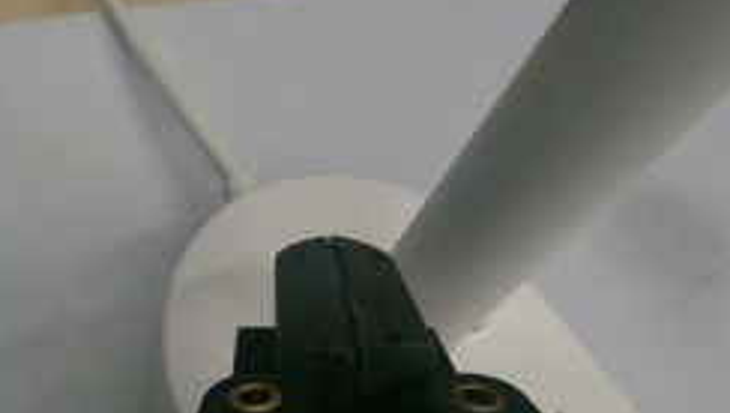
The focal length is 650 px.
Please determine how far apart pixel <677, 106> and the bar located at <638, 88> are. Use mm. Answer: Best guess: 5 mm.
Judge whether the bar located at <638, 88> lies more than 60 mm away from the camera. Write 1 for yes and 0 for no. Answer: 1
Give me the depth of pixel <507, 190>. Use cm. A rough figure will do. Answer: The camera is 10 cm from pixel <507, 190>.
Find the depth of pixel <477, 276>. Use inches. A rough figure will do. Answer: It's roughly 4 in from the lens.
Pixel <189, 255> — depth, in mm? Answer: Its depth is about 143 mm.
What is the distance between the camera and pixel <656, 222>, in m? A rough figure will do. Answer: 0.26 m or so.
